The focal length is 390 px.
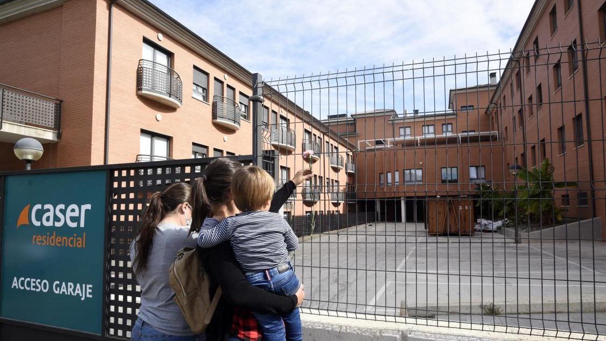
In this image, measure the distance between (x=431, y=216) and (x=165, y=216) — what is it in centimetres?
637

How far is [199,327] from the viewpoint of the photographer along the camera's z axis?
1.97 meters

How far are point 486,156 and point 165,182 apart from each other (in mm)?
5716

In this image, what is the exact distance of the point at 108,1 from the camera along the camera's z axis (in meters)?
13.9

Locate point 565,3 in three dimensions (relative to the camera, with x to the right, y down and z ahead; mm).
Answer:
(12991, -8265, 19530)

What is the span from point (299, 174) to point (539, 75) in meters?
24.0

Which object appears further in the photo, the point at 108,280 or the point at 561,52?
the point at 108,280

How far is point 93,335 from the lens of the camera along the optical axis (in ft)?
12.5

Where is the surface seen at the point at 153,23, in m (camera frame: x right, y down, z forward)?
(-6.12, -5.99, 15.83)

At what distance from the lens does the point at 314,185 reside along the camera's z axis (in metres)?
3.80

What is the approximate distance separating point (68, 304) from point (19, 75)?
14.4m

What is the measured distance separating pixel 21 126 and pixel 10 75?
4.17 m

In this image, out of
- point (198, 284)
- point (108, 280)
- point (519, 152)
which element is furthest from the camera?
point (519, 152)

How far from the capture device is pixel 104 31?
13.7m

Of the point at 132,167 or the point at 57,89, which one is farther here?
the point at 57,89

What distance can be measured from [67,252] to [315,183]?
114 inches

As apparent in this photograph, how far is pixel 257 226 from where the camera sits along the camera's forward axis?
192cm

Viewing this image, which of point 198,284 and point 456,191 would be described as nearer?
point 198,284

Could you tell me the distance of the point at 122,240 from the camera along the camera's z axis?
12.6 feet

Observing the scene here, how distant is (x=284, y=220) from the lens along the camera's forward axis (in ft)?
6.92

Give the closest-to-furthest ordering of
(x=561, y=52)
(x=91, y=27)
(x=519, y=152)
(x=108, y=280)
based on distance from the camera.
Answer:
(x=561, y=52) < (x=108, y=280) < (x=91, y=27) < (x=519, y=152)

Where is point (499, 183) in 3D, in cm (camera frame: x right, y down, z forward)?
(174, 11, 347)

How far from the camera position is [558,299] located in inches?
205
